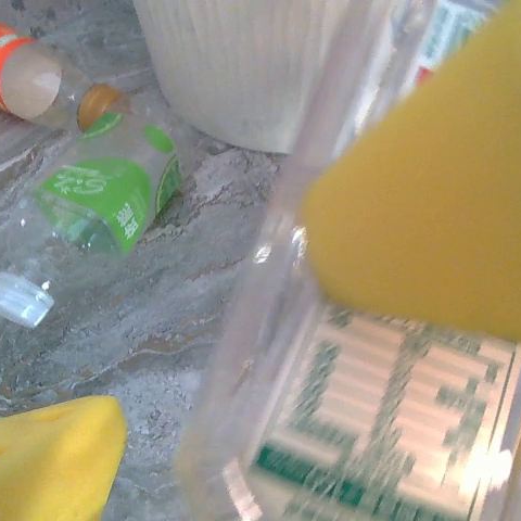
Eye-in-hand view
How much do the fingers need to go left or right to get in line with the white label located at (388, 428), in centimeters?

Close to 0.8 centimeters right.

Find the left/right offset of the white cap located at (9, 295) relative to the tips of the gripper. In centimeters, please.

Probably 16.8 centimeters left.

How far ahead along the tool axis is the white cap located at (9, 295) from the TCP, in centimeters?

The white cap located at (9, 295) is 12.1 centimeters ahead.

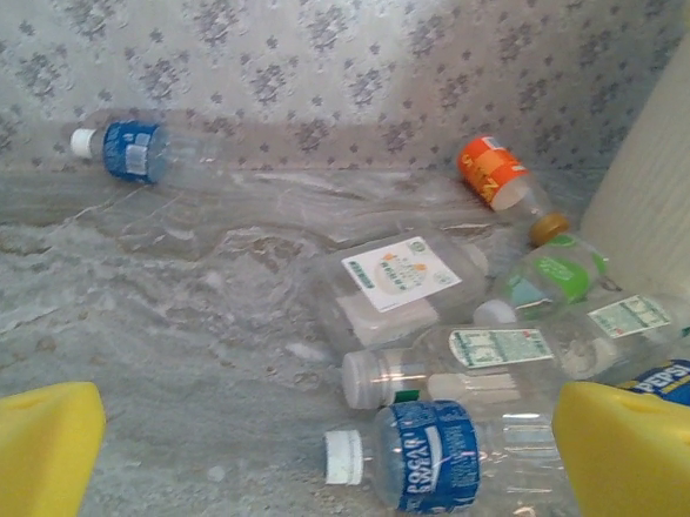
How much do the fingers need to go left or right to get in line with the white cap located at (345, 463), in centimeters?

Close to 1.2 centimeters right.

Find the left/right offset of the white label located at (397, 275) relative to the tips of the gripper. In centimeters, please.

Probably 6.0 centimeters right.

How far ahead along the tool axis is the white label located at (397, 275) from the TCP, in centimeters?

The white label located at (397, 275) is 26.7 centimeters ahead.

